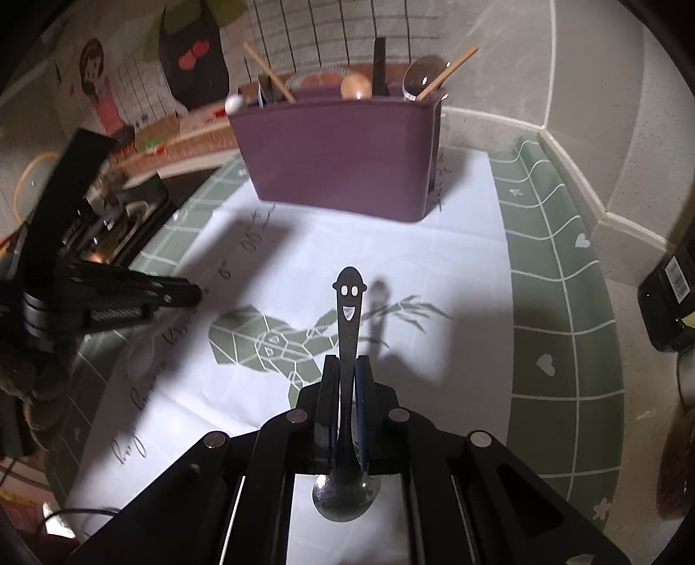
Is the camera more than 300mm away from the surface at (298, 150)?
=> no
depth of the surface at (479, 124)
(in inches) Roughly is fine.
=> roughly 10in
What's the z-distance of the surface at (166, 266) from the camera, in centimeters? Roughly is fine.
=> roughly 23cm
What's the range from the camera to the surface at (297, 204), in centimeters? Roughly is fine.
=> roughly 25cm
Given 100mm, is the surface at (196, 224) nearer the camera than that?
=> no
